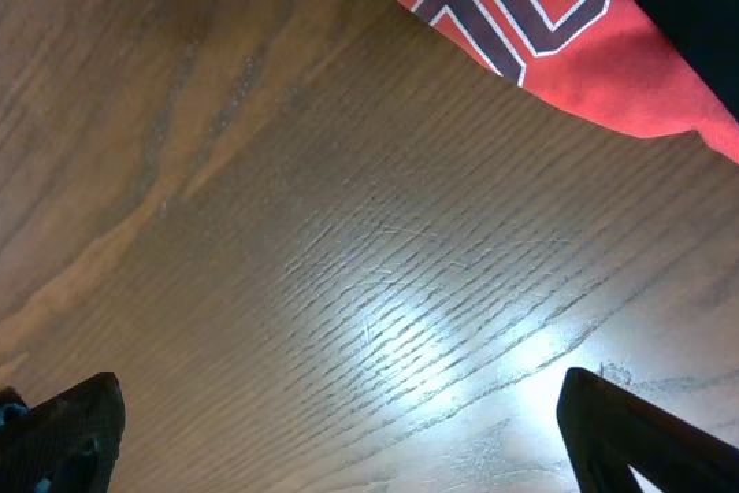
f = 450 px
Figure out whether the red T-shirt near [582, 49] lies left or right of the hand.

Right.

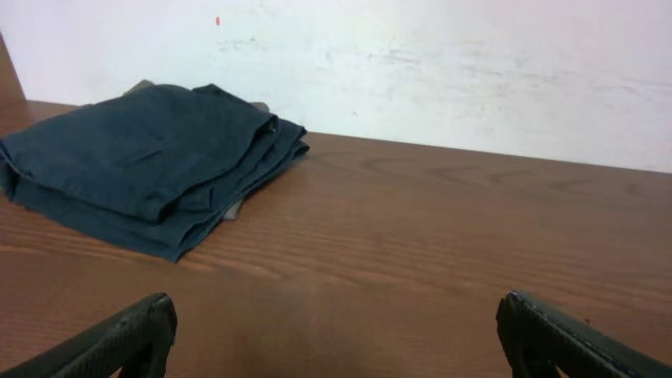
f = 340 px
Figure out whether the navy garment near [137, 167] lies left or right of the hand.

Left.

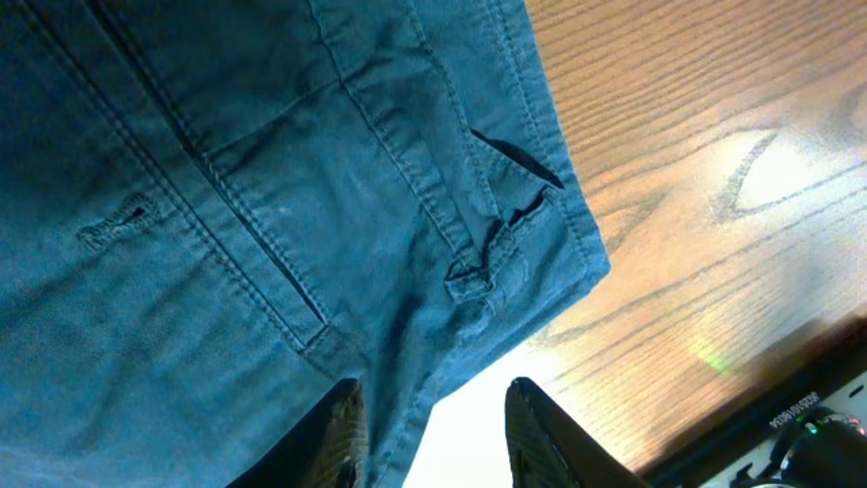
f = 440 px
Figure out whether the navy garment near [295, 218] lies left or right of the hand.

Left.

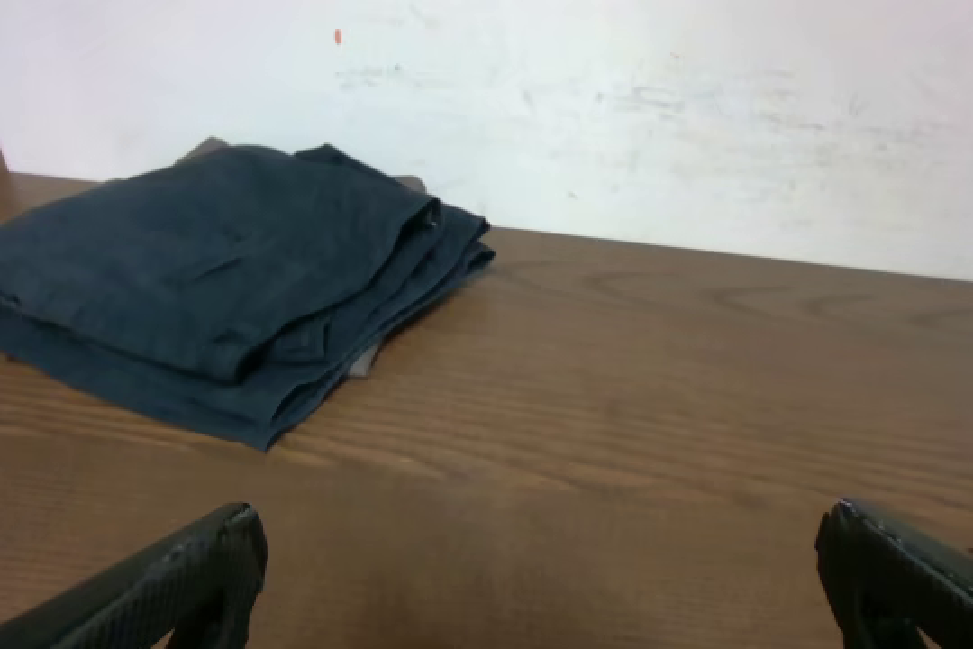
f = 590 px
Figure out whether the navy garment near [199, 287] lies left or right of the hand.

Left.

